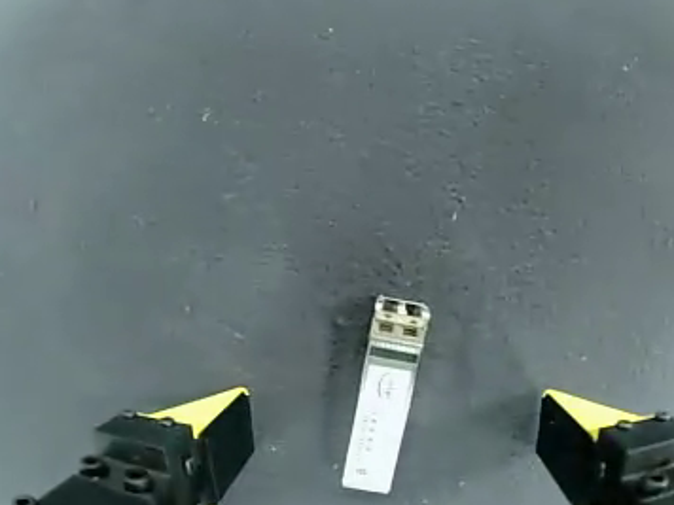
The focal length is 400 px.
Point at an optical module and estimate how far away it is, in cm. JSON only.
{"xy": [387, 394], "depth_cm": 9.8}
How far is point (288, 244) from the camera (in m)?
0.11
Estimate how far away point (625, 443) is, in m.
0.06
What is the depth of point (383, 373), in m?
0.10
